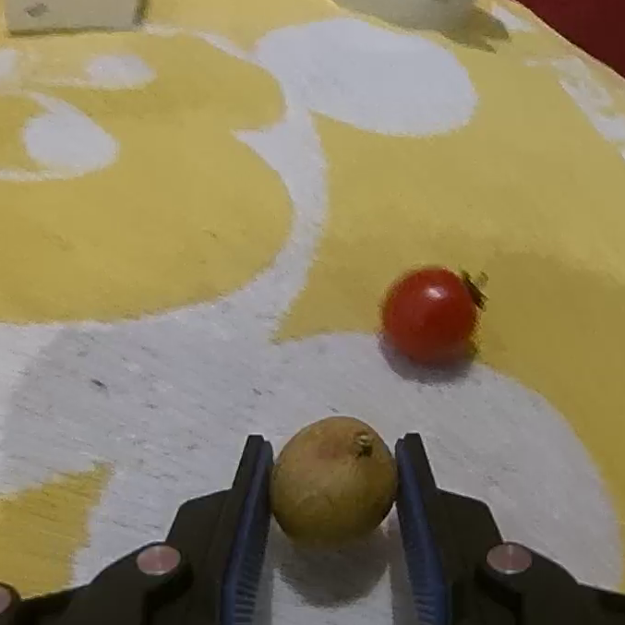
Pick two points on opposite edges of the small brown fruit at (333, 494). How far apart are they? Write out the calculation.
Real size ≈ 2.7 cm
Opposite edges: (333, 416), (333, 545)
Size in pixels = 545 − 416 = 129 px
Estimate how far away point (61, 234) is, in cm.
19.3
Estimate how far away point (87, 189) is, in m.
0.212
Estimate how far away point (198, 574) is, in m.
0.076
